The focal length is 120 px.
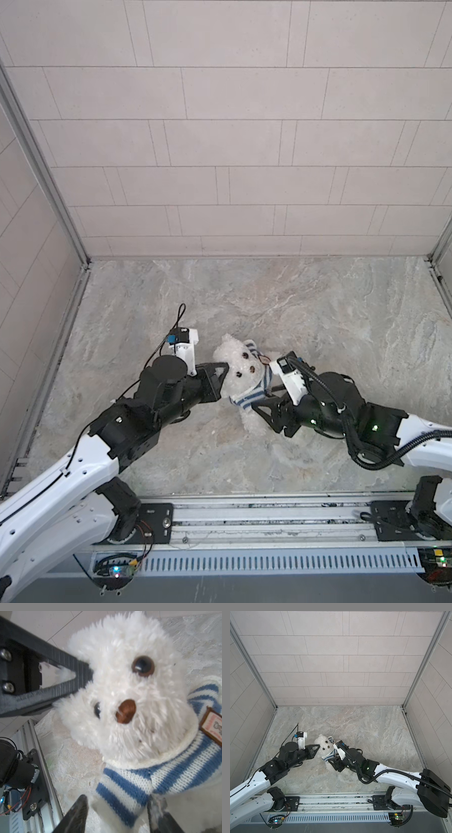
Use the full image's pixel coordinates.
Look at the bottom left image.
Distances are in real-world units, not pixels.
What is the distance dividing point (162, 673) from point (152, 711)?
2.6 centimetres

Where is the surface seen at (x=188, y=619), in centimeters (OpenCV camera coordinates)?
(28.7, -35.1, 47.6)

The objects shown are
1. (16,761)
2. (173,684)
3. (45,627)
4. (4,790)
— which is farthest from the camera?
(45,627)

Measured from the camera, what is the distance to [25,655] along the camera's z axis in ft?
0.371

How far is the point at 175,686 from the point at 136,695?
2.8cm

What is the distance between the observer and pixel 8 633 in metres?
0.094

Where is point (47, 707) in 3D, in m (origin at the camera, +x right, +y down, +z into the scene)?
(-0.059, -0.012, 0.119)

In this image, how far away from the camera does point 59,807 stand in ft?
0.925

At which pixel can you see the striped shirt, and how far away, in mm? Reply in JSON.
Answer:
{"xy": [165, 774], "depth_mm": 92}

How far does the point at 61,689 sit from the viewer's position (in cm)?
10.4

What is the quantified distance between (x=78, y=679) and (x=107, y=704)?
0.034m

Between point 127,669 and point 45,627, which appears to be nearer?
point 127,669

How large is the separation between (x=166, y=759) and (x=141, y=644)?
7.9cm

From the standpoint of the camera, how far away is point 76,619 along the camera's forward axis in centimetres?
54.3

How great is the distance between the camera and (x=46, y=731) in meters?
0.478

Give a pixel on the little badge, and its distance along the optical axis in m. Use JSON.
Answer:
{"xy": [219, 729], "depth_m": 0.103}

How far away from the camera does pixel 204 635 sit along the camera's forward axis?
387 millimetres

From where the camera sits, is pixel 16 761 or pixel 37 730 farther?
pixel 37 730

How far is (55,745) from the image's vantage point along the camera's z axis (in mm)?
407
